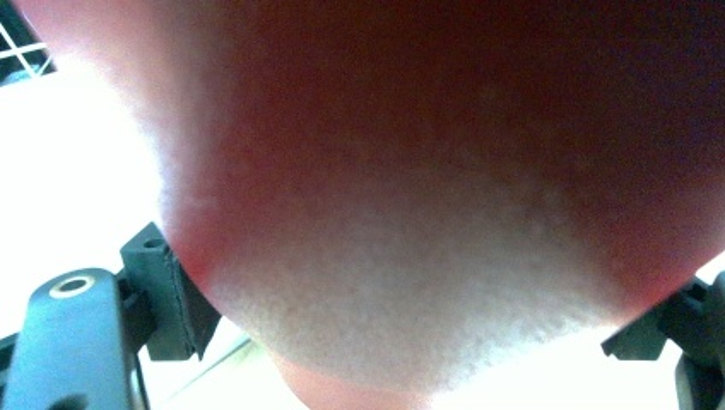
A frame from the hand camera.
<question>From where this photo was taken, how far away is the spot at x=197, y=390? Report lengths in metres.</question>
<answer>Its depth is about 0.151 metres.</answer>
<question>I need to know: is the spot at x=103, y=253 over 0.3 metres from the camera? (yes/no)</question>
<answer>No</answer>
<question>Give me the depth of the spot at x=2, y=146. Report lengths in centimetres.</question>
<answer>Close to 29.1 centimetres.</answer>
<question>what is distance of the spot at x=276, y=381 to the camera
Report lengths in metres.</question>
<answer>0.153 metres.</answer>
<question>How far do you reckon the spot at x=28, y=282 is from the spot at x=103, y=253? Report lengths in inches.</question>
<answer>That's roughly 1.5 inches.</answer>
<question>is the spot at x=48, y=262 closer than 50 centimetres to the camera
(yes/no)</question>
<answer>Yes</answer>
